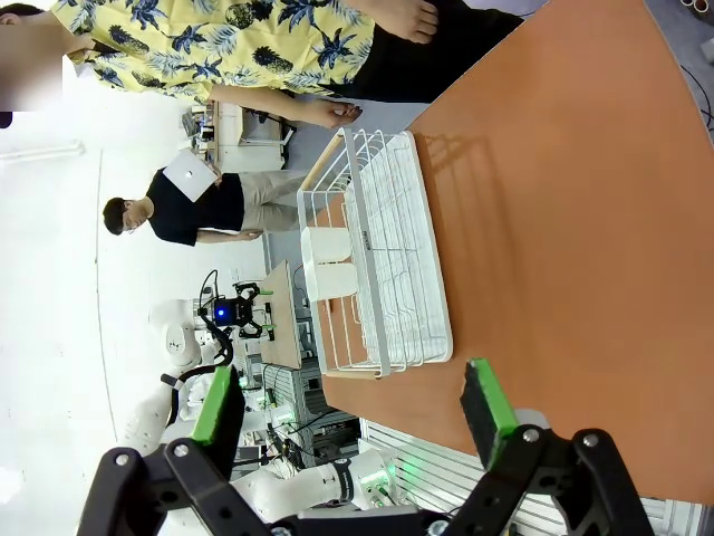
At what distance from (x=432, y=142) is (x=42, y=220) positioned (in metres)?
3.783

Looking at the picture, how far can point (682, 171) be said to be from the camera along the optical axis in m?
0.288

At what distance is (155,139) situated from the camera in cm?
351.5

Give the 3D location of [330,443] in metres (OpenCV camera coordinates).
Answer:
(-0.168, 1.047, 2.372)

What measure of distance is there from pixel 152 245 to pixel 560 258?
3641mm

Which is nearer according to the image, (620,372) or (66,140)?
(620,372)

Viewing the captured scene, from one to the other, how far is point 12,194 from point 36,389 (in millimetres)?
1829

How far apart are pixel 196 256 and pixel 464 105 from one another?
3.431 metres

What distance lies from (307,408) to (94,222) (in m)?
2.702

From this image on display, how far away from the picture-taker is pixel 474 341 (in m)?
0.611

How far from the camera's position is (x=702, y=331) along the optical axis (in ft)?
0.914

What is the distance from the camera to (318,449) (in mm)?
2328

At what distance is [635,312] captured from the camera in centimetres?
35.4

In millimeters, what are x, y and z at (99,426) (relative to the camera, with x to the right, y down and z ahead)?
(-2257, 1312, 2859)

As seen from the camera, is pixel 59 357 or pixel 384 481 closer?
pixel 384 481

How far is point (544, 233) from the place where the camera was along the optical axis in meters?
0.468

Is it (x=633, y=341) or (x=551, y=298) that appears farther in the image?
(x=551, y=298)

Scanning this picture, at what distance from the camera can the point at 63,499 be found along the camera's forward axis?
2533 mm

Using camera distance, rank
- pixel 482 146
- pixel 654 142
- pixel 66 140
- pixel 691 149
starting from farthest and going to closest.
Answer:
pixel 66 140, pixel 482 146, pixel 654 142, pixel 691 149

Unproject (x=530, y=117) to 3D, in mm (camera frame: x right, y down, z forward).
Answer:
(224, -205, 463)

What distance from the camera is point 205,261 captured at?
3.604 metres

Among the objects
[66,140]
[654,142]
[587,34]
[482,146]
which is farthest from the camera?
[66,140]

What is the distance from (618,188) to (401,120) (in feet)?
6.508
